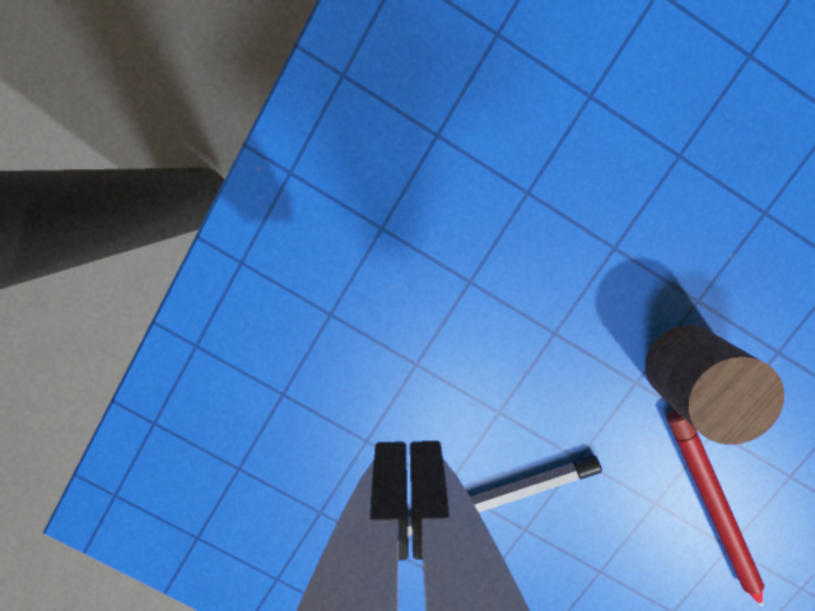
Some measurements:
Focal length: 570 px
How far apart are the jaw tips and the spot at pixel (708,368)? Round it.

approx 5 inches

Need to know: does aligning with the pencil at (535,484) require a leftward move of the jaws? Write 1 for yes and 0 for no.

0

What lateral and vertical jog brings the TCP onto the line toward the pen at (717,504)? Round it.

Adjust 6 inches to the right and 3 inches down.

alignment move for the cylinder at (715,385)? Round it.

Just 5 inches to the right and 0 inches up.

